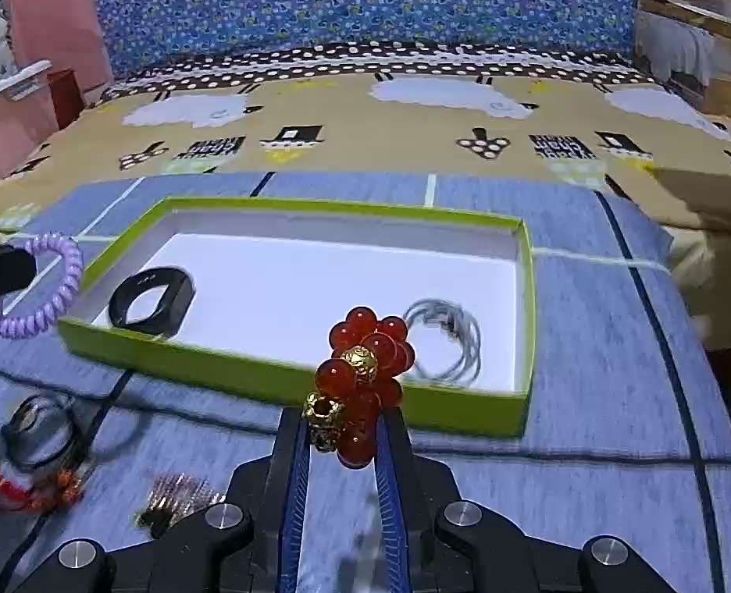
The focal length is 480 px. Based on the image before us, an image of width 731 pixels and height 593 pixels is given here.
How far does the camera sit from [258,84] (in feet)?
3.459

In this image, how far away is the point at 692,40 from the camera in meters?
0.855

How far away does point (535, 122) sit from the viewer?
0.768 metres

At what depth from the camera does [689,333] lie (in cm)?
25.7

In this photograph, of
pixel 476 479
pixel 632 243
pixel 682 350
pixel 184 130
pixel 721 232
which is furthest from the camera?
pixel 184 130

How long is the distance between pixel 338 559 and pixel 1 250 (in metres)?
0.194

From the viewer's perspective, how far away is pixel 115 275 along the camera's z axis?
315 millimetres

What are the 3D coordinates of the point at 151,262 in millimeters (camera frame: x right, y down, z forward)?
(-166, -27, 347)

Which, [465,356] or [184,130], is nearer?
[465,356]

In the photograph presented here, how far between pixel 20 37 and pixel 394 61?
4.303ft

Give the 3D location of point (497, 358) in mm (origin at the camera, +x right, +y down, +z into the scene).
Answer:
(72, 33, 254)

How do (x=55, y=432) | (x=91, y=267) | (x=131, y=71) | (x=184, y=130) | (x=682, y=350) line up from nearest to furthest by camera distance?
(x=55, y=432) < (x=682, y=350) < (x=91, y=267) < (x=184, y=130) < (x=131, y=71)

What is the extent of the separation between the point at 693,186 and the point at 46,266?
0.801 m

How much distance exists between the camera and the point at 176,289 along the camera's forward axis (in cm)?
28.7

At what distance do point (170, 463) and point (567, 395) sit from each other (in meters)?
0.201

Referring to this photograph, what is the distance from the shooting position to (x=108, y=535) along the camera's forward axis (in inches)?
6.86

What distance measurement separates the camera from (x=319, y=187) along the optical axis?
16.64 inches

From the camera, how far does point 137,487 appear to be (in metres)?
0.196

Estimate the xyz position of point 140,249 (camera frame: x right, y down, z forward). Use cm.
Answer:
(-17.2, -3.7, 33.9)

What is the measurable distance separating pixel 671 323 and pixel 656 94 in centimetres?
101.6

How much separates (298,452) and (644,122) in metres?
0.982

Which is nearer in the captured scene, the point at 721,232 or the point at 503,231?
the point at 503,231

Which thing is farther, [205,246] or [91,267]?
[205,246]
